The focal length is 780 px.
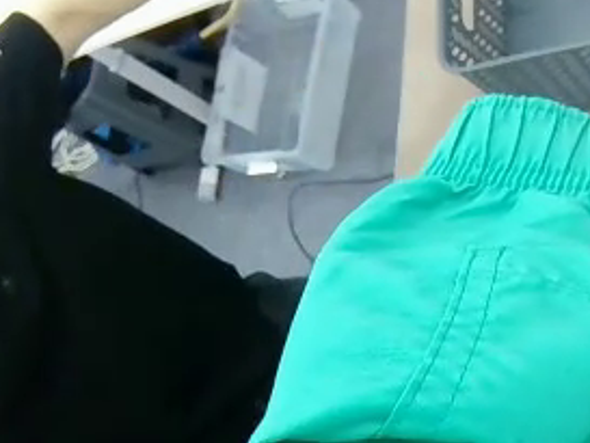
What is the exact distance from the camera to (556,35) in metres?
0.732

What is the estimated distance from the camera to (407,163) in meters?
0.807

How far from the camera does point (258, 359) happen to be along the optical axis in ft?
2.648

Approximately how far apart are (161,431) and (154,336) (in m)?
0.086

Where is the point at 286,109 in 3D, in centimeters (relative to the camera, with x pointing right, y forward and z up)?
(-2.5, 221.3, 32.0)

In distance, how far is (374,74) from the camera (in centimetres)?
207.2

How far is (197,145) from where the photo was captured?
7.708 feet

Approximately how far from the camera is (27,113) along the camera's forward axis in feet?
2.050

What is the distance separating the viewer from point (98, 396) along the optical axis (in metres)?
0.634

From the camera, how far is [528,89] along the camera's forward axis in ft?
2.192

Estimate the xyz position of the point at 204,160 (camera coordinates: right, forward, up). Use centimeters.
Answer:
(-25.7, 222.6, 17.5)

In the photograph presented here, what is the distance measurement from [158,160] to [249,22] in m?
0.526

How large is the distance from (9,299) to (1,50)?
208 millimetres

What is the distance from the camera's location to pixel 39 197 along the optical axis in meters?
0.642

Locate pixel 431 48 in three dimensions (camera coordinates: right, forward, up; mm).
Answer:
(145, 829, 189)
